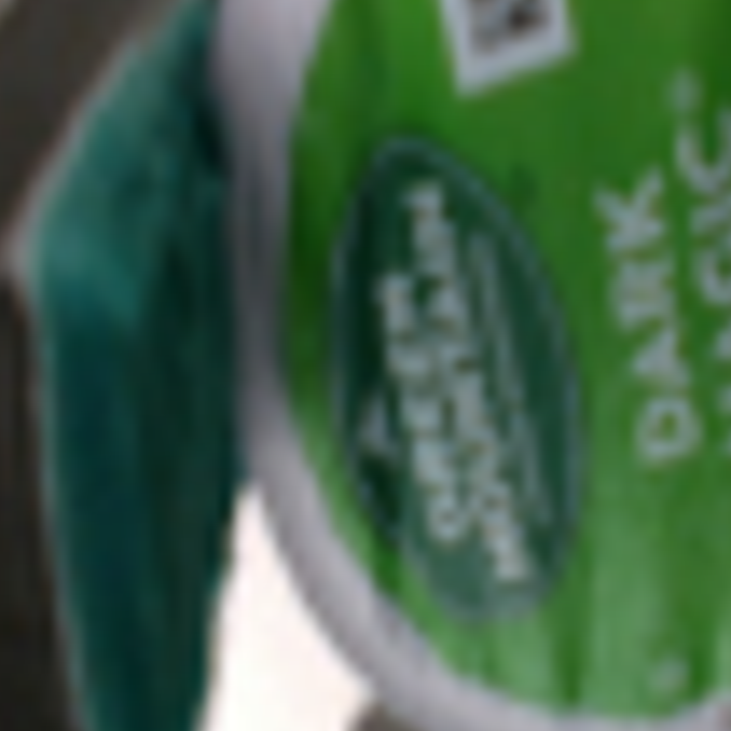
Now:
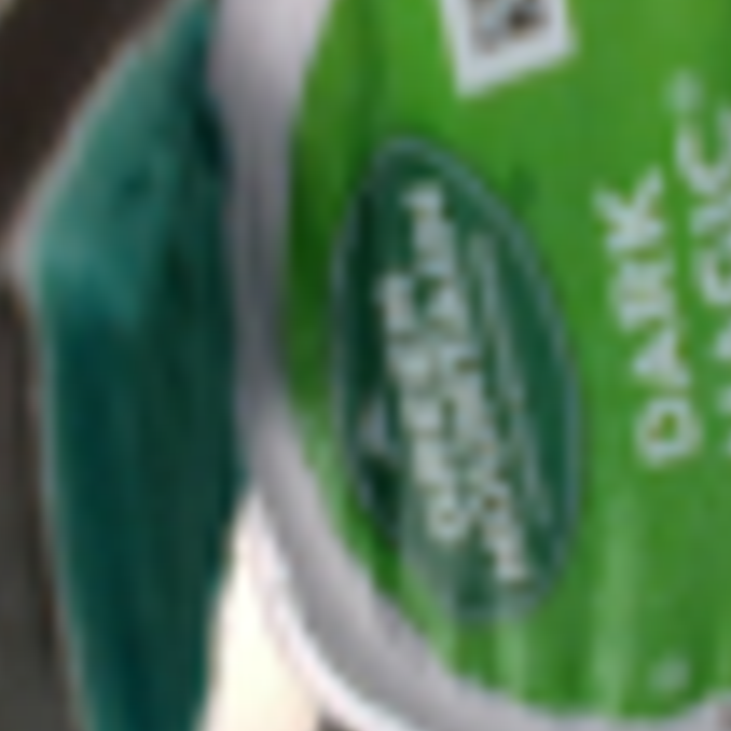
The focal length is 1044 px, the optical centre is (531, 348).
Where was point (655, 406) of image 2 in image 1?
moved
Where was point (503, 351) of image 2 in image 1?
moved
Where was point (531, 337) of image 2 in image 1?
moved
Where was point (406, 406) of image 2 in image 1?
moved
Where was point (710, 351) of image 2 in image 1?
moved
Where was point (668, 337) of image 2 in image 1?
moved
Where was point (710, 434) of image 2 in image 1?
moved
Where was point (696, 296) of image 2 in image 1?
moved
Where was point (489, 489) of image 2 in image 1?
moved
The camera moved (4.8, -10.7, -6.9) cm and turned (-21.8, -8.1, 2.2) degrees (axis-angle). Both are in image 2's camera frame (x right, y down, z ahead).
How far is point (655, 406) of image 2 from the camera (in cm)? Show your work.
Same point in image 1: it moved, so can't triangulate
Depth ≈ 10.1 cm
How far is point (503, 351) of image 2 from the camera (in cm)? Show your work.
Same point in image 1: it moved, so can't triangulate
Depth ≈ 10.1 cm
